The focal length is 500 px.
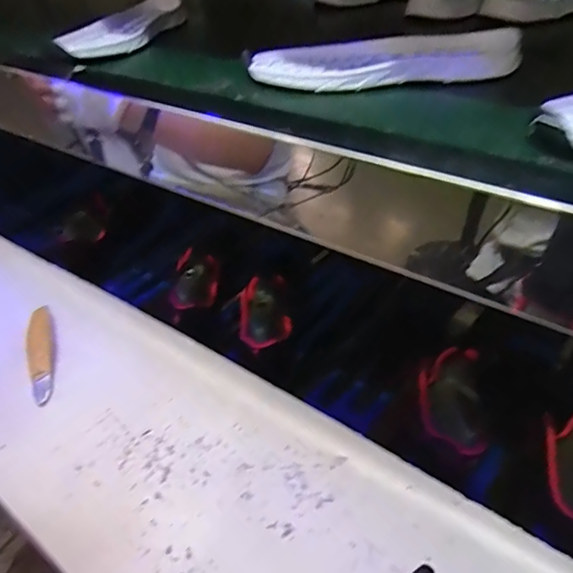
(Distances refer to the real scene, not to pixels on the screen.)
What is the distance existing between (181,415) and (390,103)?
1.324 ft

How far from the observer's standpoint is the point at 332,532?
45.5cm

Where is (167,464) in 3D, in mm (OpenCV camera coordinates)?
(-124, 186, 523)

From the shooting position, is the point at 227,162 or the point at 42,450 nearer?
the point at 42,450

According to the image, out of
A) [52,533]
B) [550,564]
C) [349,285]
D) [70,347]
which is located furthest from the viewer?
[349,285]

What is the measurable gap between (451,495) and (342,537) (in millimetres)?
115

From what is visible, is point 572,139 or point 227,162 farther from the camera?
point 227,162

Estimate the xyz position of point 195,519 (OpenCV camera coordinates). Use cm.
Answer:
(-8.6, 22.2, 47.4)

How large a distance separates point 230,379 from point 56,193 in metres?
0.63

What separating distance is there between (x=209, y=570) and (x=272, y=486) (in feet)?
0.31

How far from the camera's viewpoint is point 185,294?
2.314 ft

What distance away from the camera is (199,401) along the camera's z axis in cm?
58.5

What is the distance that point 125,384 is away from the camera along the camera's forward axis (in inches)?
23.98

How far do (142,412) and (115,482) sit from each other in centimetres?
8.5

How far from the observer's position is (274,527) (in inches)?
18.28

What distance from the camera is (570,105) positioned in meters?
0.38

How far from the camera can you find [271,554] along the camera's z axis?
1.470 feet

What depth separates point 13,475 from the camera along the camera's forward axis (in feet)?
1.75

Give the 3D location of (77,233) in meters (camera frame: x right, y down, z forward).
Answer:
(-0.359, -0.091, 0.856)

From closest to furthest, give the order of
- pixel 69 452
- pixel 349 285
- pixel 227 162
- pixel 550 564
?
pixel 550 564 < pixel 69 452 < pixel 349 285 < pixel 227 162

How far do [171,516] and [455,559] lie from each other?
261 millimetres

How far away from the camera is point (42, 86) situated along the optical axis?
775 millimetres

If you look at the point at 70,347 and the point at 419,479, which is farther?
the point at 70,347
